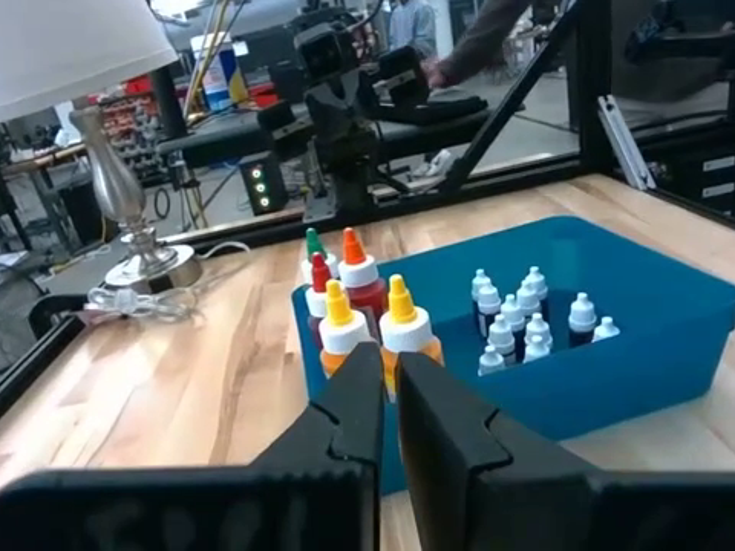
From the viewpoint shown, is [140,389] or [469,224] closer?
[140,389]

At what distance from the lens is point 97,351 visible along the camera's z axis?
393 mm

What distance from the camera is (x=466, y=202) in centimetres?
54.4

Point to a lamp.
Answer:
[127,215]

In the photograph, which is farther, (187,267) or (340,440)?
(187,267)

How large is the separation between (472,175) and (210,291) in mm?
342

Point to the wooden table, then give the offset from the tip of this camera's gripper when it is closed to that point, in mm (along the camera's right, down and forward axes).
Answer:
(160, 414), offset (-139, 69, 201)

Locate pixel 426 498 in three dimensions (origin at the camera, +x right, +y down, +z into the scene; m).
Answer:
(0.009, 0.035, 0.078)

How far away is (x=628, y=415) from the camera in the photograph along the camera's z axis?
253 millimetres

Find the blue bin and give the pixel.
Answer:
[650, 360]

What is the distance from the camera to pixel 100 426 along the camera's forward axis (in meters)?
0.311

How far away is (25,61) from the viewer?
39.2 centimetres

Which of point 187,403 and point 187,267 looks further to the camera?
point 187,267

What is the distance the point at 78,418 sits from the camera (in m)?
0.320

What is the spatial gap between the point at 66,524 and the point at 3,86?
0.481m

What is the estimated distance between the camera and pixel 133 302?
1.486 feet

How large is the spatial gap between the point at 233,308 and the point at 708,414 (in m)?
0.329

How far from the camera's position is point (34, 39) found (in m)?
0.393

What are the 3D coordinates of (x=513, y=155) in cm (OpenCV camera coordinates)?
(18.3, -15.1, 63.0)

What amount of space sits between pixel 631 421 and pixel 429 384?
0.708 ft
